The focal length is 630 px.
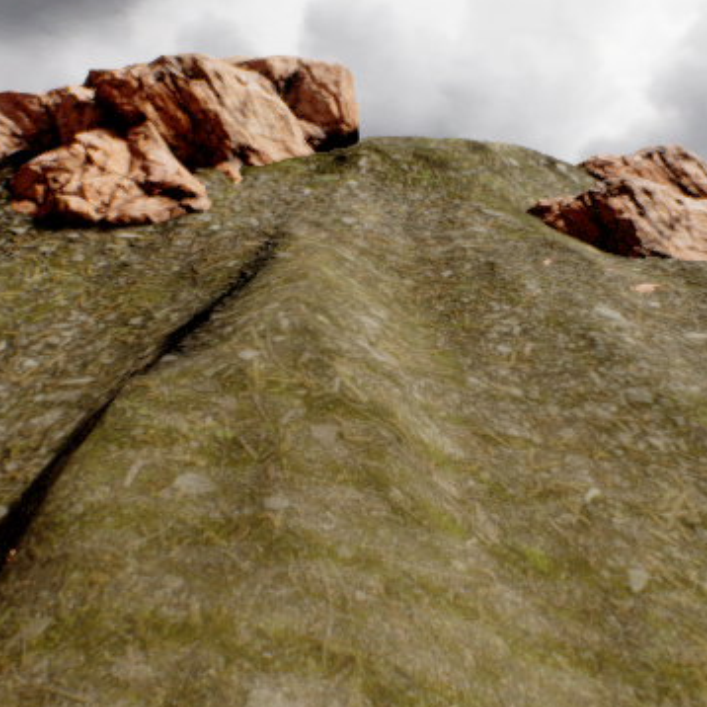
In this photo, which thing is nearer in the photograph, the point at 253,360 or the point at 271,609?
the point at 271,609

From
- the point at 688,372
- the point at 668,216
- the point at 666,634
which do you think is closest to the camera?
the point at 666,634

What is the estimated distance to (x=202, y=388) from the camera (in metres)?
23.3

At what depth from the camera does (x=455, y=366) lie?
30159 millimetres

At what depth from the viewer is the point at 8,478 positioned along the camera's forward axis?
2704cm

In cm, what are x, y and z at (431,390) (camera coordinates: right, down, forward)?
(350, 153, 2742)

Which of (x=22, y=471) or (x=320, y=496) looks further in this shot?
(x=22, y=471)

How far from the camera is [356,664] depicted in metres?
14.3

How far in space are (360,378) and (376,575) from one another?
9.34 m

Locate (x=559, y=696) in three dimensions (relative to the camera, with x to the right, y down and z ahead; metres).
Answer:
(5.01, 8.19, 15.08)

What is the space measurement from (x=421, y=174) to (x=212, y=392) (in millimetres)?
41897

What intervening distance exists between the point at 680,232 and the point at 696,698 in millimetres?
39273

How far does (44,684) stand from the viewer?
14240 millimetres

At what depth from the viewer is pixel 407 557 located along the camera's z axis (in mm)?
17849

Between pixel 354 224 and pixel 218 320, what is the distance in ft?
67.1

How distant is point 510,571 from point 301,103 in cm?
5849

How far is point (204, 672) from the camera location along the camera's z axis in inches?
546

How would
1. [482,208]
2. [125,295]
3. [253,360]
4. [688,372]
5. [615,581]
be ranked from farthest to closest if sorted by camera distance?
1. [482,208]
2. [125,295]
3. [688,372]
4. [253,360]
5. [615,581]

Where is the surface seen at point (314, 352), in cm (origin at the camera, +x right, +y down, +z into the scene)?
(-141, -11, 2565)

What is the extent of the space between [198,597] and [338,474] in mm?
5847

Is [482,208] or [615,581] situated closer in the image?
[615,581]

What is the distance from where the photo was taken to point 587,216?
48286 millimetres

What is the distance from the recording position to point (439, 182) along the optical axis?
58.0 metres
